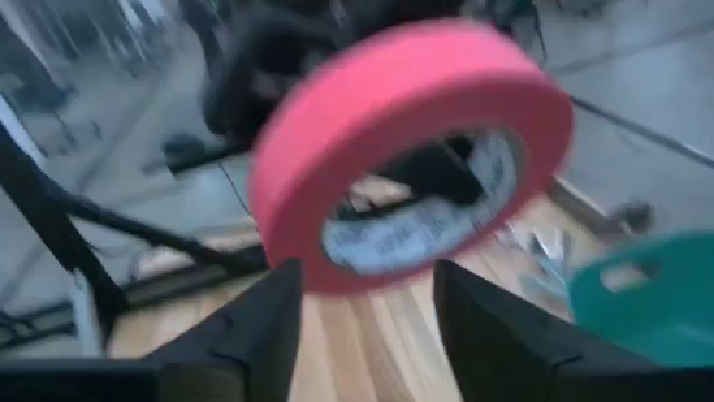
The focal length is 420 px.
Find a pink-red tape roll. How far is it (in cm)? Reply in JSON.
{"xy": [437, 80], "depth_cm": 11.0}
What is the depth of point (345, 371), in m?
0.503
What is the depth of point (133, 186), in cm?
316.3
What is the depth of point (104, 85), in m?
4.530
